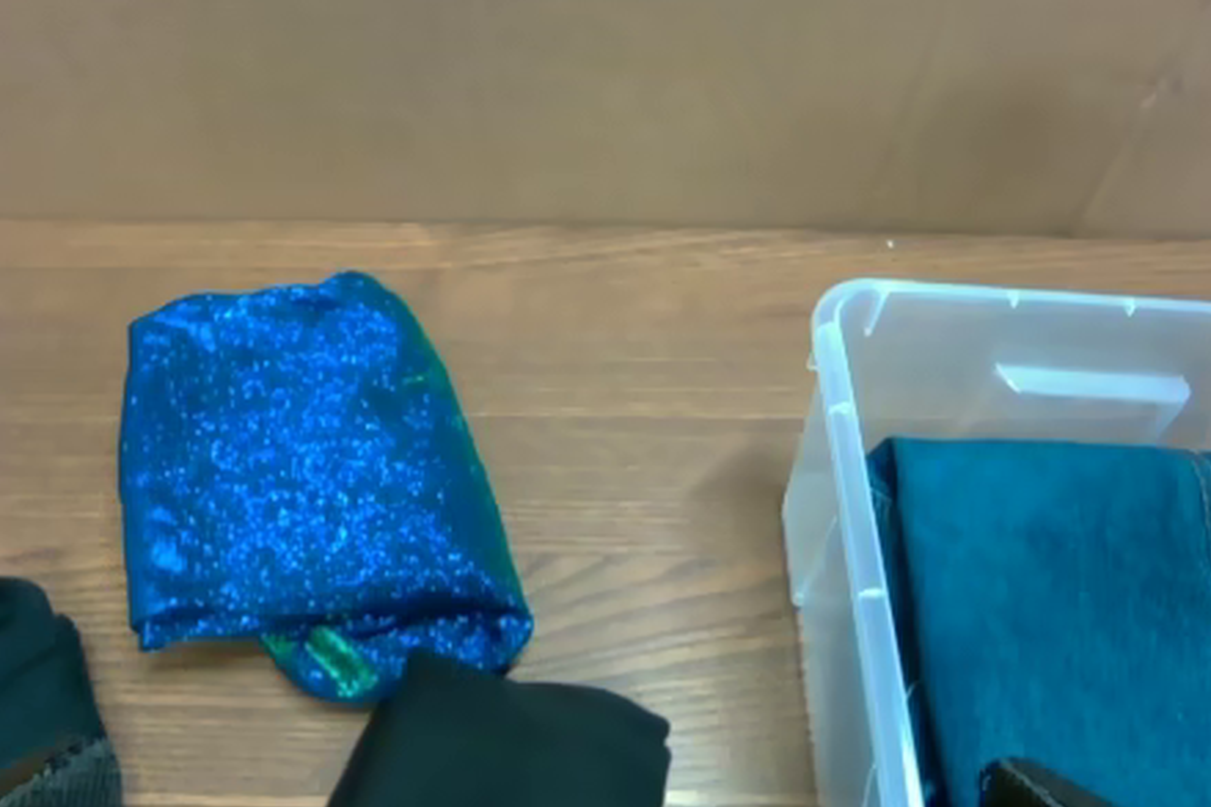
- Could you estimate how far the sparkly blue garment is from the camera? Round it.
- 40 cm
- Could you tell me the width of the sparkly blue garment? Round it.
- 17 cm
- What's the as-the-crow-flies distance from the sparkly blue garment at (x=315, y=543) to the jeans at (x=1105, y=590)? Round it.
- 33 cm
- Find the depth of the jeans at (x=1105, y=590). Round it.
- 37 cm
